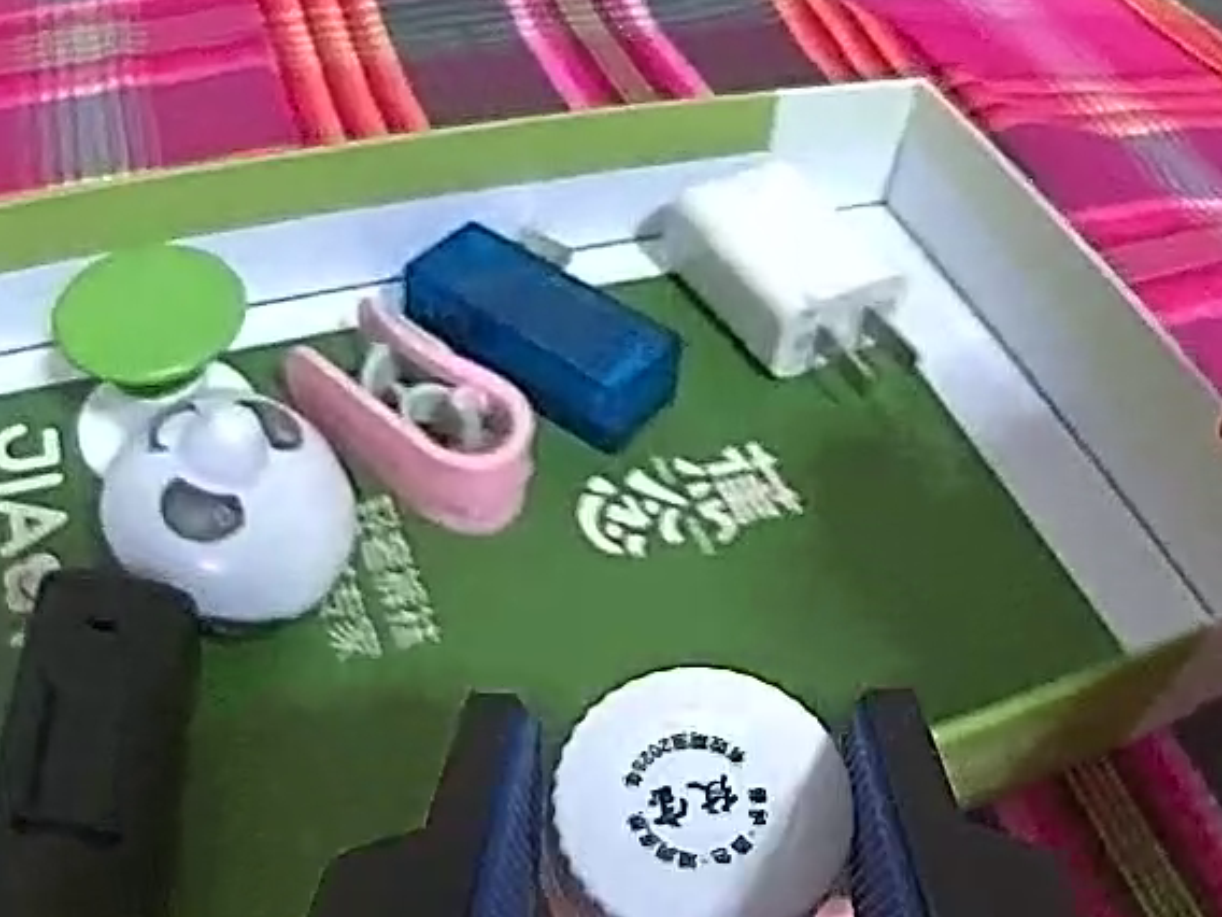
In the camera view, does sliding the white charger located at (758,242) away from the pink clip located at (459,485) mean moving it left or right?
right
If the picture were mirrored horizontally, on which side of the pink clip located at (459,485) would the white charger located at (758,242) show up, left or right?
left
